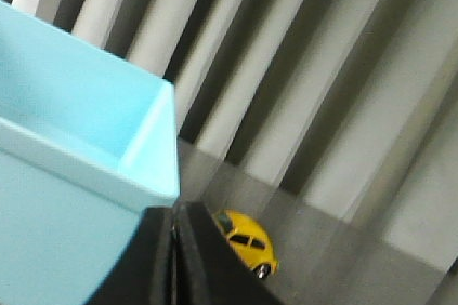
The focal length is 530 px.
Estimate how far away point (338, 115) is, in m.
0.818
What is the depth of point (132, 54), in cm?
80.5
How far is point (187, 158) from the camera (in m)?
0.748
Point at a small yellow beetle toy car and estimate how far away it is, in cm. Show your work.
Location: (241, 230)
Endpoints: (225, 210), (274, 271)
Size in pixels = sqrt((274 - 225)^2 + (271 - 210)^2) = 78 px
True size ≈ 7.3 cm
Distance = focal length * true size / size in pixels = 530 * 7.3 / 78 = 49.6 cm
